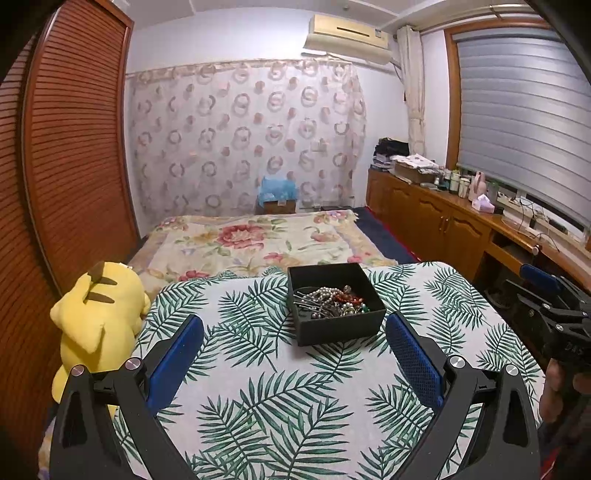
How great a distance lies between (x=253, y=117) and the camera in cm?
177.6

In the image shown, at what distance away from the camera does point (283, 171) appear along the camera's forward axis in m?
2.09

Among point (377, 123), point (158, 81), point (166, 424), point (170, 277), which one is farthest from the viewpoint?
point (377, 123)

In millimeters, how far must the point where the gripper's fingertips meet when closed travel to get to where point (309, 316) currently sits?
242

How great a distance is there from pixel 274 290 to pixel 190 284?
0.17 metres

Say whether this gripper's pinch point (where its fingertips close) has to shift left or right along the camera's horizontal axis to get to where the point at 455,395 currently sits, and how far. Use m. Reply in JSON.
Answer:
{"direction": "right", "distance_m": 0.050}

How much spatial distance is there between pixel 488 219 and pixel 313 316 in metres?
1.35

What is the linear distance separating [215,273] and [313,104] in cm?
179.0

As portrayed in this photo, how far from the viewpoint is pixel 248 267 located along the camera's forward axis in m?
0.97

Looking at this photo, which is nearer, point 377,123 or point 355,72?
point 355,72

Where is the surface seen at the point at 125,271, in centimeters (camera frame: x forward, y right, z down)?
(55.6, -52.5, 6.2)

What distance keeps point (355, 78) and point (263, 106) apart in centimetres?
97.4

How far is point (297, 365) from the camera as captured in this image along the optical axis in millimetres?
279

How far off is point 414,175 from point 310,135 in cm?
102.0

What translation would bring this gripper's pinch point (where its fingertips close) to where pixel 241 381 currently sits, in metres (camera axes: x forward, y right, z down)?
(0.123, -0.069, 0.133)

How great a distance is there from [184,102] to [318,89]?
125.0 centimetres

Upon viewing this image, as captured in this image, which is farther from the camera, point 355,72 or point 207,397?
point 355,72

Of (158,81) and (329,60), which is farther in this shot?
(329,60)

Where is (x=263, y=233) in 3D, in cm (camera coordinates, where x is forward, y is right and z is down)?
(128.2, -18.0, -10.3)

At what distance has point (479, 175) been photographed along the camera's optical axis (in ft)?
3.78

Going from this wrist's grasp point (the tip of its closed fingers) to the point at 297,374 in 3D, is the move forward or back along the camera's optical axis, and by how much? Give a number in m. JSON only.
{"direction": "forward", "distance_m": 0.137}

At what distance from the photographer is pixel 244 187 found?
2.06 metres

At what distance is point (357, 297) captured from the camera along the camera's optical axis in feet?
1.27

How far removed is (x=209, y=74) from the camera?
1.47 m

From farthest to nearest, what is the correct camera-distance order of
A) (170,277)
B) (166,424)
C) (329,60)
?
(329,60), (170,277), (166,424)

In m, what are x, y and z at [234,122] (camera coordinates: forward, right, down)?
(1.758, -0.543, -1.154)

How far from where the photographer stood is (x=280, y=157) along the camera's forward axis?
2023mm
